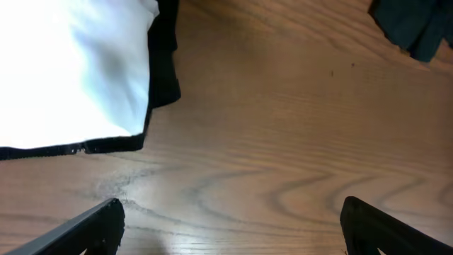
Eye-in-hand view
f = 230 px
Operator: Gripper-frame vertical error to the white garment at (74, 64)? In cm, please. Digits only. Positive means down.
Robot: -4.3
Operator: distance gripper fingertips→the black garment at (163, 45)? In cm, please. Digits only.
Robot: 15.8
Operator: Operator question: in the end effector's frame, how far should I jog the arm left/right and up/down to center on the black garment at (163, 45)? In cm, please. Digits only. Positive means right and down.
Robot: (-5.6, -4.9)
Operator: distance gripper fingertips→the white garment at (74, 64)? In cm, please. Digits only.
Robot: 14.1
